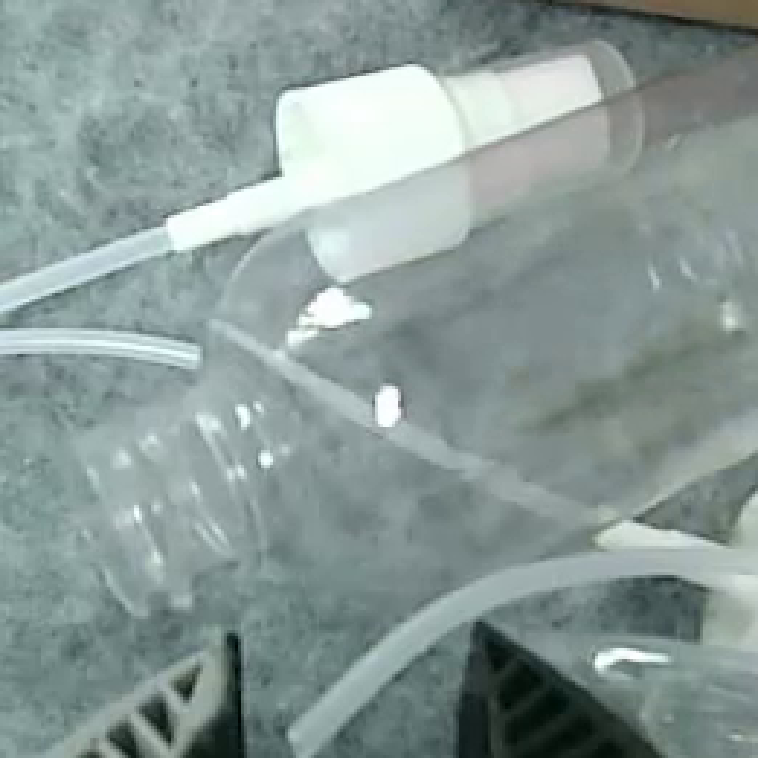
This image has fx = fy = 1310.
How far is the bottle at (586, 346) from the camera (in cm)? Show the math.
True size ≈ 4.9 cm
Opposite edges: (507, 140), (647, 503)
Apparent size = √((647 − 507)² + (503 − 140)²) = 389 px
Distance from the camera = focal length × true size / apparent size = 1310 × 4.9 / 389 = 16.5 cm
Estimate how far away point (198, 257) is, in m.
0.17
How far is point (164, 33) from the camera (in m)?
0.18
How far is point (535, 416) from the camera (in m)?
0.16
